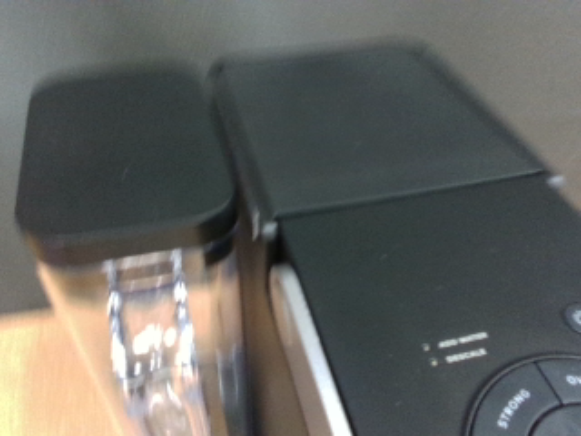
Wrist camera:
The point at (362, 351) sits 6.2 inches from the camera.
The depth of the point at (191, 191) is 8.0 inches.
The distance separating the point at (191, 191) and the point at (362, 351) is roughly 3.5 inches.
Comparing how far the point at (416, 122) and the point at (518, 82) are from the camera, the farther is the point at (518, 82).
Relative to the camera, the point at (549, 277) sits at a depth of 7.0 inches.
